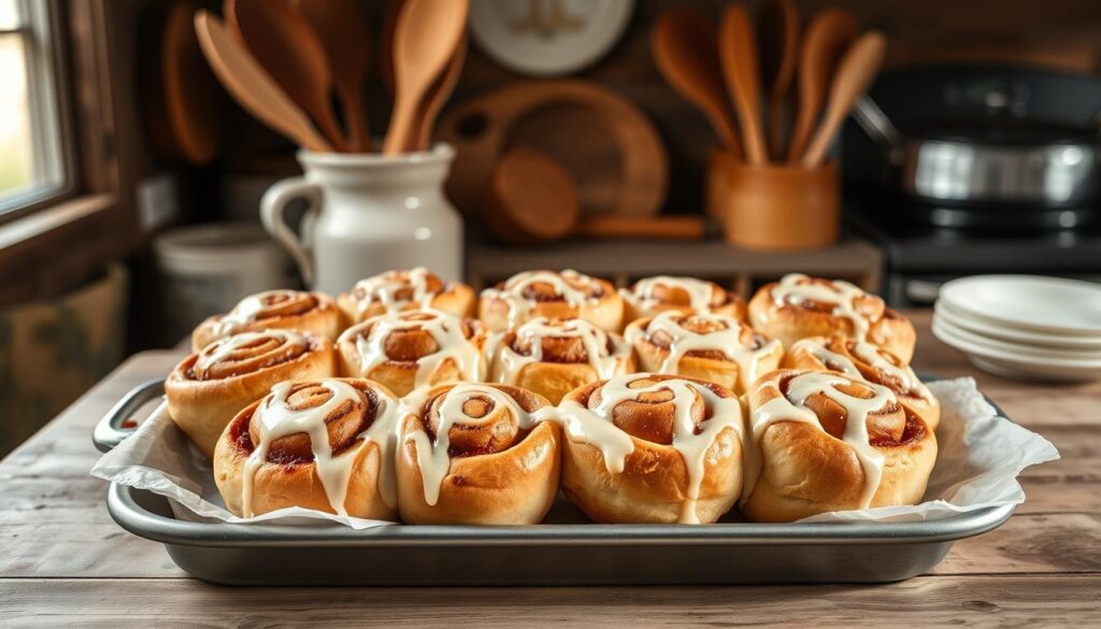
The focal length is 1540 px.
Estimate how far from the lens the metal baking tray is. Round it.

0.67m.

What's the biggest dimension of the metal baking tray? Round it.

0.40m.

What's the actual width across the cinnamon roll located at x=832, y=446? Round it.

0.09m.

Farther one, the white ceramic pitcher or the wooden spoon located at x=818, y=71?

The wooden spoon.

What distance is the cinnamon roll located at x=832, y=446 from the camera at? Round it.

0.71m.

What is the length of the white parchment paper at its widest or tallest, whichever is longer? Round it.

0.47m.

